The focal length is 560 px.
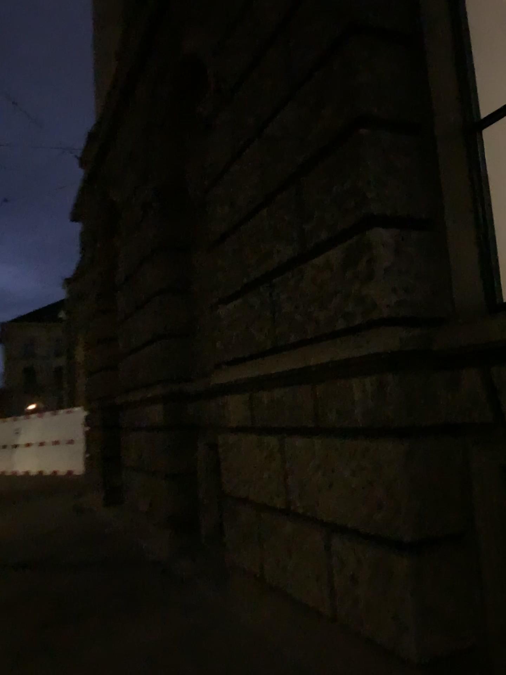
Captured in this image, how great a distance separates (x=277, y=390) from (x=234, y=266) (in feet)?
3.66

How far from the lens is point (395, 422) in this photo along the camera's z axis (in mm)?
2686

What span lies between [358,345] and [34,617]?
3.35m

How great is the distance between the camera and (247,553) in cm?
408

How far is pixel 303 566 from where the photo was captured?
3.32 meters

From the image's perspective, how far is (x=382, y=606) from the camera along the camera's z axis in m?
2.62

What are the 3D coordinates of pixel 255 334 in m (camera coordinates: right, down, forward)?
(0.03, 0.03, 3.90)

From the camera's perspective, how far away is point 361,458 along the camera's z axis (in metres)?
2.81

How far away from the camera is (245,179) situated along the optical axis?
4.06m

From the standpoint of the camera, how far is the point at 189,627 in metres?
3.93

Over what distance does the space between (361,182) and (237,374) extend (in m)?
1.77

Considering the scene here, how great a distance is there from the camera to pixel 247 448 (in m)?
4.04

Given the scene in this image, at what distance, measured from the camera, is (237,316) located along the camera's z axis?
4.18 meters

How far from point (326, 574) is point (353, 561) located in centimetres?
28

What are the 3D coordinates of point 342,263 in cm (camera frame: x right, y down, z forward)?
(48, -35, 300)

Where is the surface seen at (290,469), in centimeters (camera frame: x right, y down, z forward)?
(23, 86, 347)
